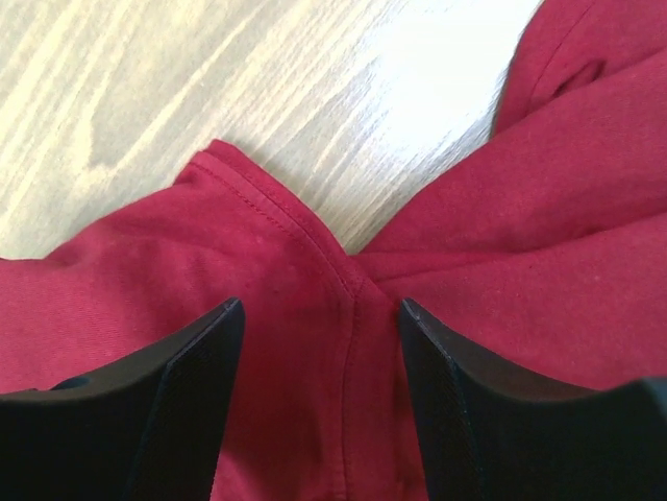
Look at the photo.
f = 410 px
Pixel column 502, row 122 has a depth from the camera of 17 centimetres.
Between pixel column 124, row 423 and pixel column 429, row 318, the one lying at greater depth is pixel column 429, row 318.
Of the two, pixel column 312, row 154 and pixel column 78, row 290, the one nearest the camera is pixel column 78, row 290.
